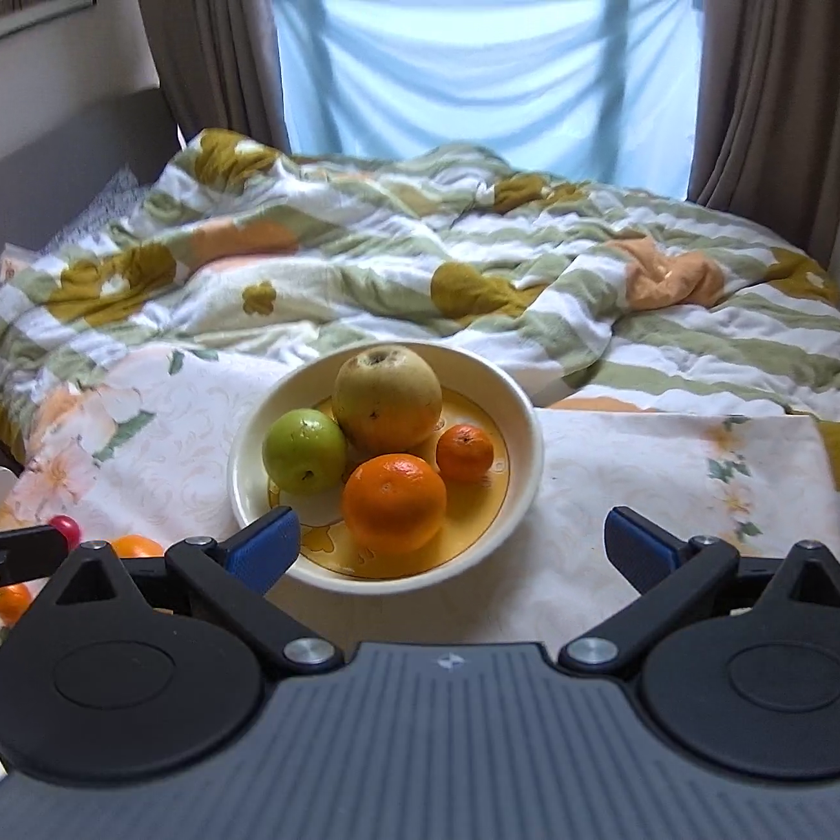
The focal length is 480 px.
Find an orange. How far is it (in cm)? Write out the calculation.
Location: (393, 497)
Edge pixels: (341, 504), (446, 504)
Apparent span = 446 - 341 = 105 px
Physical span: about 5.5 cm
Depth = focal length * physical span / apparent span = 480 * 5.5 / 105 = 25.1 cm
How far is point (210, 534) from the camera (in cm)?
27.4
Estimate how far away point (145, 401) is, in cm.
36.4
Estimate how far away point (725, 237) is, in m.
0.86
